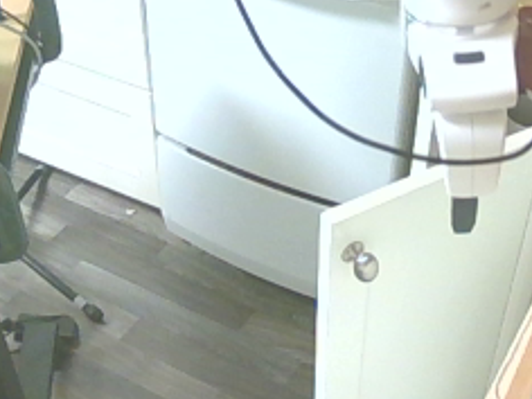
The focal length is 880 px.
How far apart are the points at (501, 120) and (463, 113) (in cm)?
2.7
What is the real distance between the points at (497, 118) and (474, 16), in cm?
7.3
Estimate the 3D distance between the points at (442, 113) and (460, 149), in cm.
2.9
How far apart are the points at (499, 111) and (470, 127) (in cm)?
2.4
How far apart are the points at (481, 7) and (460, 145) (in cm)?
9.8
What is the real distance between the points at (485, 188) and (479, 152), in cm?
3.6
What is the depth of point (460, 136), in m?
0.627
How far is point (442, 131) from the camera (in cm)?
62.7
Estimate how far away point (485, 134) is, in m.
0.626
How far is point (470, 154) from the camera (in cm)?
63.4
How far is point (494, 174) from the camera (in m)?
0.646
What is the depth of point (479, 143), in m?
0.629
